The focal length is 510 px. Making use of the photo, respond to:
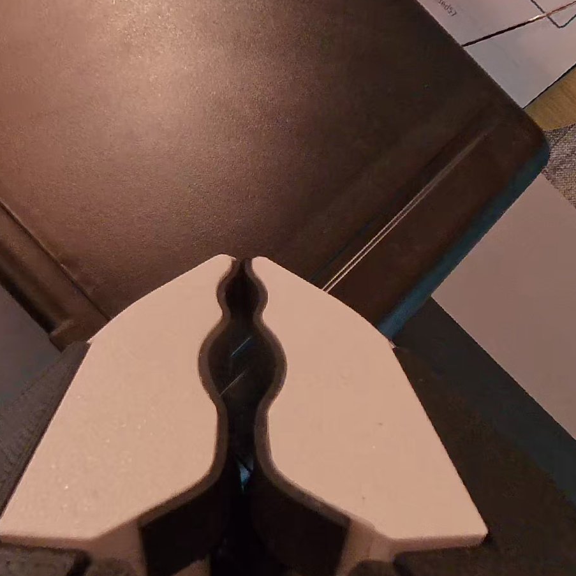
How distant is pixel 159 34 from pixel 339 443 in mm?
135

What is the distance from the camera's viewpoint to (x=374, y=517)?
0.067 metres

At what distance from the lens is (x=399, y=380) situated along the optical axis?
0.090 meters

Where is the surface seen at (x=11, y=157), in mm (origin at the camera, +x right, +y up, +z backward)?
(-77, 36, -137)

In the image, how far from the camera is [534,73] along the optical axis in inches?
8.96

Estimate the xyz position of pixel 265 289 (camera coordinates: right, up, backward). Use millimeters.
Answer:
(-6, 0, -113)

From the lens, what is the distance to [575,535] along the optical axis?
0.068 m

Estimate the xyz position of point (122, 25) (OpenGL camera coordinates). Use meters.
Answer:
(-0.051, 0.079, -0.152)

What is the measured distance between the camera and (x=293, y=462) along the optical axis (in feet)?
0.241

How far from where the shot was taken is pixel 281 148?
0.157 meters

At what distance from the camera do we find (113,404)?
80mm

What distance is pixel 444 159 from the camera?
0.558 feet

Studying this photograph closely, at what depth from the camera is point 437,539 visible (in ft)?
0.215
